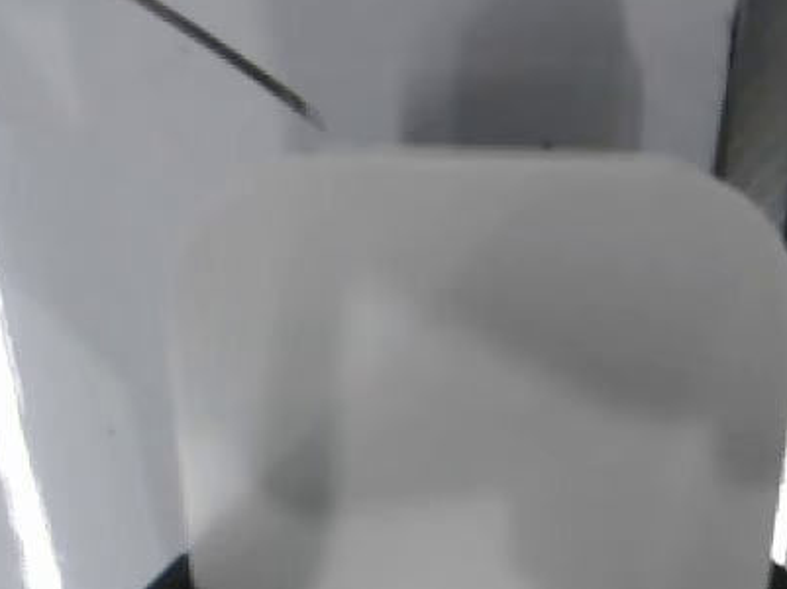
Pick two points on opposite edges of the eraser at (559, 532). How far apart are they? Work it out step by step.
True span ≈ 6.1 cm
Edges: (193, 532), (770, 532)
Span in pixels = 770 − 193 = 577 px
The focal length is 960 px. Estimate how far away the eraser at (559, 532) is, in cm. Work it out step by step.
Depth = focal length × true span / span in pixels = 960 × 6.1 / 577 = 10.1 cm
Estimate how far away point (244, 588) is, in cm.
10.2
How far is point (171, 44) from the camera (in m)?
0.128
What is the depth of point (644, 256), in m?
0.090
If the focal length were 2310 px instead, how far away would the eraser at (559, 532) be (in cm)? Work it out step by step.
Depth = focal length × true span / span in pixels = 2310 × 6.1 / 577 = 24.4 cm
